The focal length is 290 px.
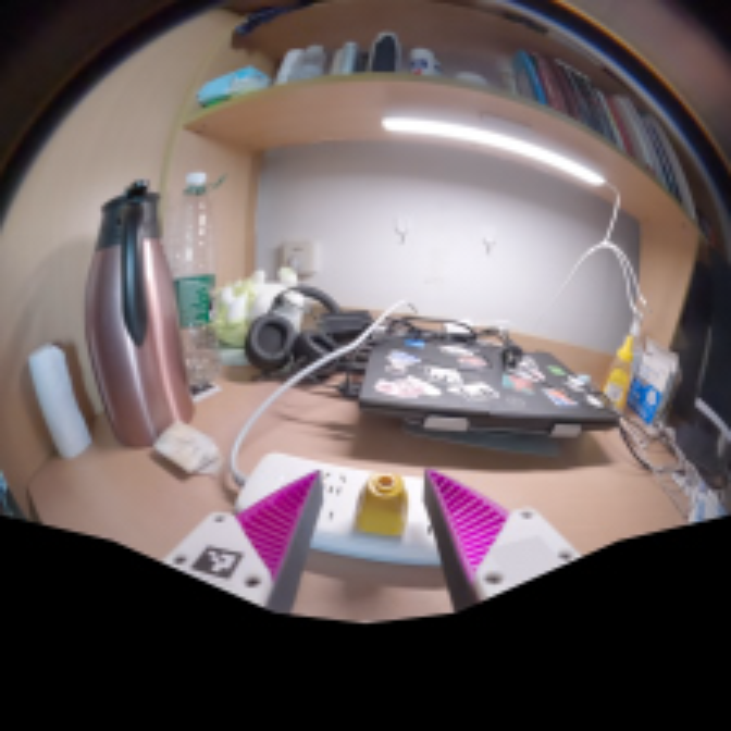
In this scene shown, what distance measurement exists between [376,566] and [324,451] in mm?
141

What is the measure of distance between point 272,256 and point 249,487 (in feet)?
2.195

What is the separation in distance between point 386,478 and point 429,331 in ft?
1.193

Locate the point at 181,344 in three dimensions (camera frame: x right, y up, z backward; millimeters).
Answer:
(-217, 24, -284)

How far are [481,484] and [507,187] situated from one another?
679 millimetres

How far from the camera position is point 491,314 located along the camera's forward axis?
68.9 centimetres

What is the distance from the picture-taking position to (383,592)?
149 millimetres

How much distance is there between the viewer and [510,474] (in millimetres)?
266

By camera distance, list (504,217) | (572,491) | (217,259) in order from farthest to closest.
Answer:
(504,217)
(217,259)
(572,491)

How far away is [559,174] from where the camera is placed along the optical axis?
380 mm

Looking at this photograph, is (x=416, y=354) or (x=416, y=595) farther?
(x=416, y=354)

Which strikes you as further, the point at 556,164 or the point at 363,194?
the point at 363,194

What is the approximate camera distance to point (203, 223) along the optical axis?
12.58 inches

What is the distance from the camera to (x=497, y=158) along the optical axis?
0.513 m

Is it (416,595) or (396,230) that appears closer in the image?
(416,595)

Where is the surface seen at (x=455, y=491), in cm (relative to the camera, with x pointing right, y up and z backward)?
(4.3, -6.0, -12.2)

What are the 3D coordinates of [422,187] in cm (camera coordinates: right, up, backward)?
(13.8, 43.1, -58.9)

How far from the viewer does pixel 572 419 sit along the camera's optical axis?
0.266 metres

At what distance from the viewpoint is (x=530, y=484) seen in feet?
0.817

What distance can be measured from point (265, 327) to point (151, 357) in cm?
21.8

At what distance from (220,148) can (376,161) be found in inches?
14.95

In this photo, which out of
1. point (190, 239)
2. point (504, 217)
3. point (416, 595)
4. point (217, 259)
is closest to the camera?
point (416, 595)

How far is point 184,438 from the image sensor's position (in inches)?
9.73
